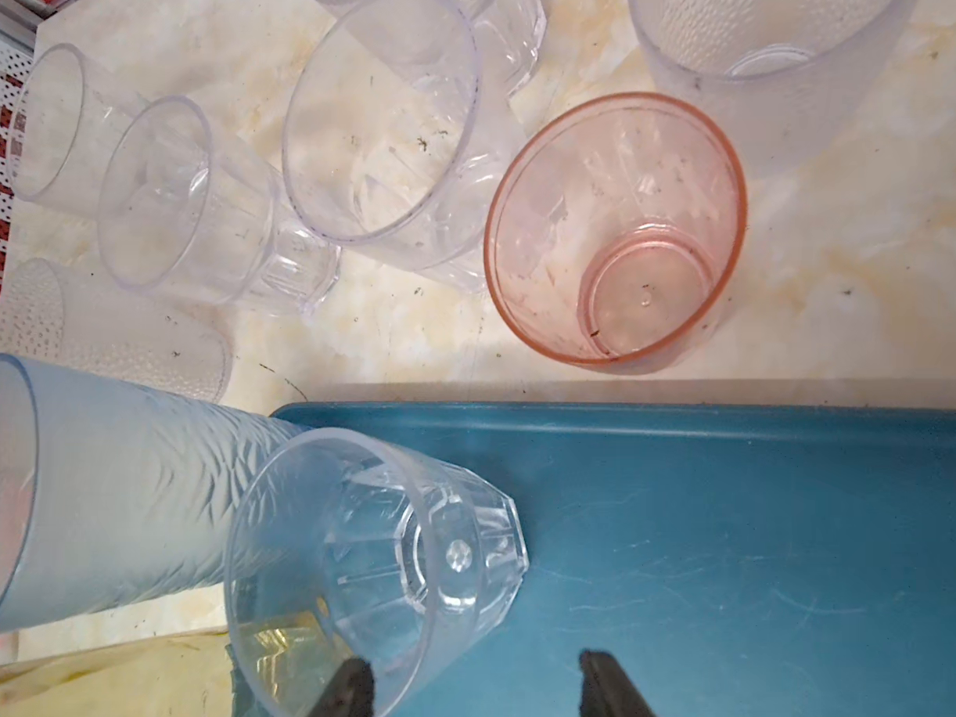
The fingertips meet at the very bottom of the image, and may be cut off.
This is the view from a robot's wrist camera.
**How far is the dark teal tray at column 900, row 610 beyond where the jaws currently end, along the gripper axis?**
approx. 61 millimeters

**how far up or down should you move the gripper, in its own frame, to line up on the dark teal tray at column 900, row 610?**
down: 42 millimeters

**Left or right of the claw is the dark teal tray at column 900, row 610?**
right

